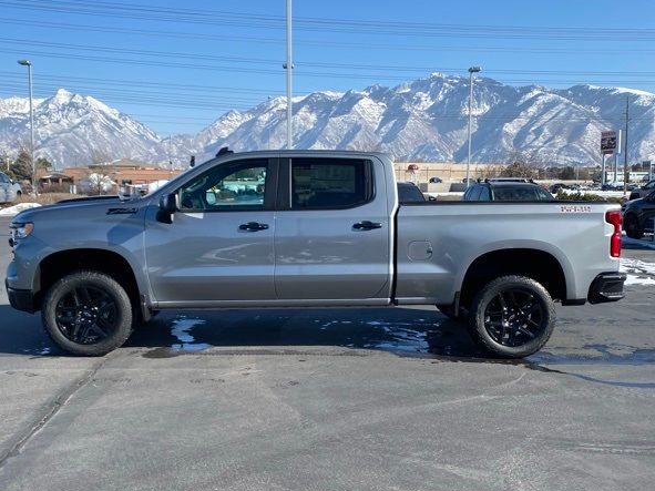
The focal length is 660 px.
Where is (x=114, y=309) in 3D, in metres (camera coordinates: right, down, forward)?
(-2.12, 0.64, 6.60)

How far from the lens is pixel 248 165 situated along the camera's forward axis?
6670mm

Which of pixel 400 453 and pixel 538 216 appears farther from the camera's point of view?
pixel 538 216

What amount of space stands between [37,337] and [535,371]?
541 centimetres

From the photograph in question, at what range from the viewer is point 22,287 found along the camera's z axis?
6497 millimetres

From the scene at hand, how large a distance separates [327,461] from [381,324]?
159 inches

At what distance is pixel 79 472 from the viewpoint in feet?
13.3

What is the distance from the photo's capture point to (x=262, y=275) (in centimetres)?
650

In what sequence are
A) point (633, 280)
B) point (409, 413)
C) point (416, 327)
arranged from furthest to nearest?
point (633, 280)
point (416, 327)
point (409, 413)

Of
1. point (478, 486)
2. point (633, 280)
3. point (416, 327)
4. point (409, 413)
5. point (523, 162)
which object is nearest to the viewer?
point (478, 486)

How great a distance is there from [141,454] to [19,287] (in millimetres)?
2994

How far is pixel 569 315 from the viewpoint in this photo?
890 centimetres

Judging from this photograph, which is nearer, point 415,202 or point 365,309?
point 415,202

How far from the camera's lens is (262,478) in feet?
13.1

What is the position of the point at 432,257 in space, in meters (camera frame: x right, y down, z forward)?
(1.04, 0.12, 6.58)

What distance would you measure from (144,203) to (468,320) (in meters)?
3.44

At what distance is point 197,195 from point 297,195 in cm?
99

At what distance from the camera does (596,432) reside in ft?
15.6

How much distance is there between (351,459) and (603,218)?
3.87 meters

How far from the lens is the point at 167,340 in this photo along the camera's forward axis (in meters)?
7.38

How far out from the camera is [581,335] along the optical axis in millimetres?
7780

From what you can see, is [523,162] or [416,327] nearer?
[416,327]

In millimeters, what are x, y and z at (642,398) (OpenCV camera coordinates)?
(2590, 1259, 5501)
